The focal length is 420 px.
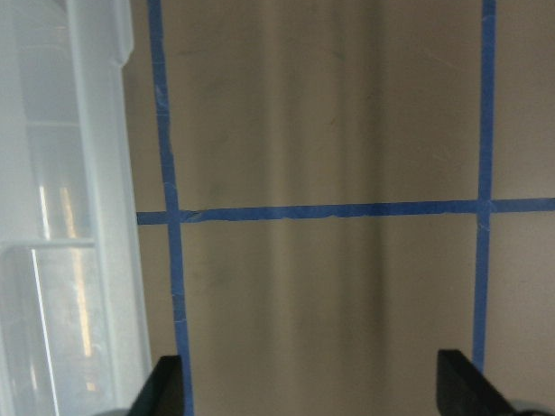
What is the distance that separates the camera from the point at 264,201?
0.319m

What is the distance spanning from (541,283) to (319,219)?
0.181 meters

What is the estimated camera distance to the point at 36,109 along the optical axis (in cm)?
30.5

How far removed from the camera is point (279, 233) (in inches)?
12.72

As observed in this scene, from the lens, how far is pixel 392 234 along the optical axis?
1.058 ft

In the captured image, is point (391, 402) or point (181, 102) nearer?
point (181, 102)

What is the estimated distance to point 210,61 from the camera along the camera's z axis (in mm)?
304

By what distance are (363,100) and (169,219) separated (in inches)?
6.72

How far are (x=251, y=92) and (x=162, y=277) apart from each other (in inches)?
6.21

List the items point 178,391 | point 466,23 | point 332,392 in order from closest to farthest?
point 178,391 → point 466,23 → point 332,392

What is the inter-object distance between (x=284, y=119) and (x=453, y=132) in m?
0.125

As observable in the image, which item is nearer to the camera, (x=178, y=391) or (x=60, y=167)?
(x=178, y=391)

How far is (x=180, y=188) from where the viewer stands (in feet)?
1.044

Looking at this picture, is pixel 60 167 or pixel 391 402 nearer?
pixel 60 167

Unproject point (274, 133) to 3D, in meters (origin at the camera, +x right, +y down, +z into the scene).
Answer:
(-0.002, -0.056, 0.311)

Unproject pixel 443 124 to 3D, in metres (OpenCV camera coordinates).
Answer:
(0.122, -0.062, 0.310)

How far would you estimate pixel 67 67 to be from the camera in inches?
11.88

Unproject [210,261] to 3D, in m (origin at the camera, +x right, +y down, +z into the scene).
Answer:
(-0.052, 0.042, 0.327)

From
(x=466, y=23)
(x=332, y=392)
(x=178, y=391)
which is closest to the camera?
(x=178, y=391)

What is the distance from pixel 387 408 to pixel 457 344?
0.078m

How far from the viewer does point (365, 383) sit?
0.342m

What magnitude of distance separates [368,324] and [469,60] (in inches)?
8.35

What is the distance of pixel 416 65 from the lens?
0.995 ft
